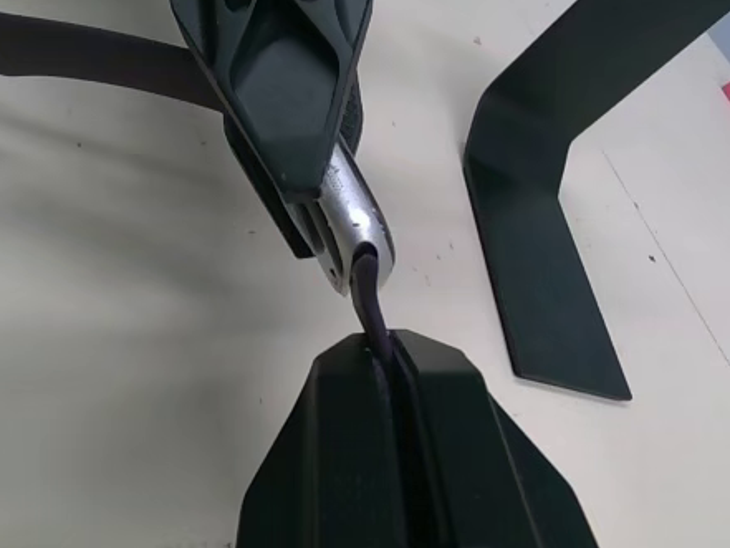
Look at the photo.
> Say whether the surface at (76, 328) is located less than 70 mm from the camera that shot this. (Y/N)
N
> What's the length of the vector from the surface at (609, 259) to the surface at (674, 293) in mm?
43
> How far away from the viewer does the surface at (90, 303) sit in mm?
128
